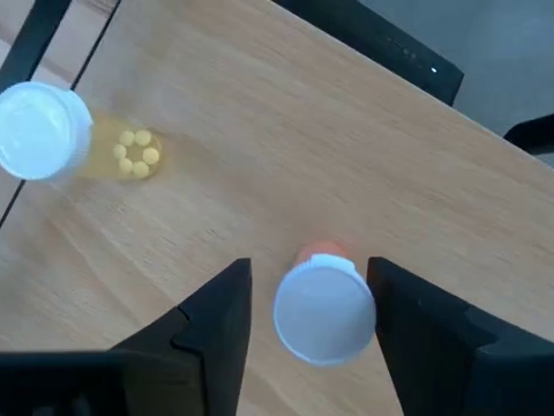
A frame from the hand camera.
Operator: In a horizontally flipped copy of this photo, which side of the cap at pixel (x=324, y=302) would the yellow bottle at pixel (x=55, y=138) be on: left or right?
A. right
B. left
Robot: A
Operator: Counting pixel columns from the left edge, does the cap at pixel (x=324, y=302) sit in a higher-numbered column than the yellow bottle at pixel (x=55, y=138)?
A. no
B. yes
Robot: B
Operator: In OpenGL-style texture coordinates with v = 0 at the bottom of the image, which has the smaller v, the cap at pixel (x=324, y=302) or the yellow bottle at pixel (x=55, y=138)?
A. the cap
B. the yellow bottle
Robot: A
